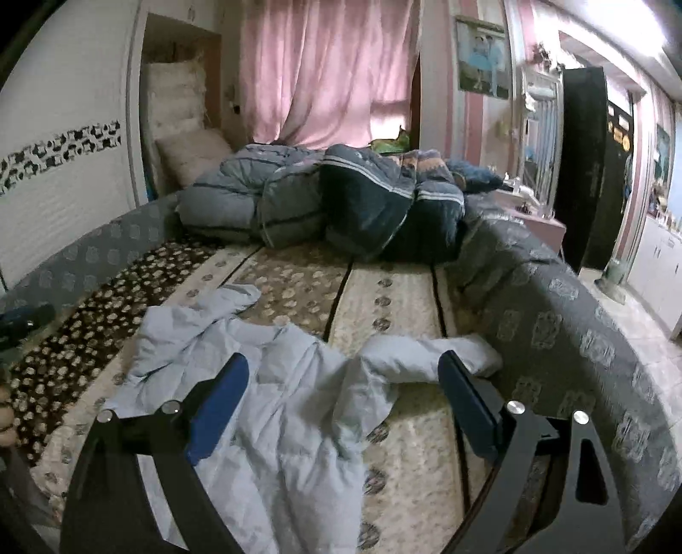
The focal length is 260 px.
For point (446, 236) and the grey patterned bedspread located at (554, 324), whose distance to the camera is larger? Point (446, 236) is further.
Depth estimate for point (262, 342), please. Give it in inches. Roughly 23in.
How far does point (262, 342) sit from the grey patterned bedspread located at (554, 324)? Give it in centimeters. Just about 62cm.
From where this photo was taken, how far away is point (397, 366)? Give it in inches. Around 16in.
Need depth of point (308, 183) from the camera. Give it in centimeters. It's roughly 106cm from the lens.
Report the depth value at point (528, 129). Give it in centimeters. It's about 136cm away.
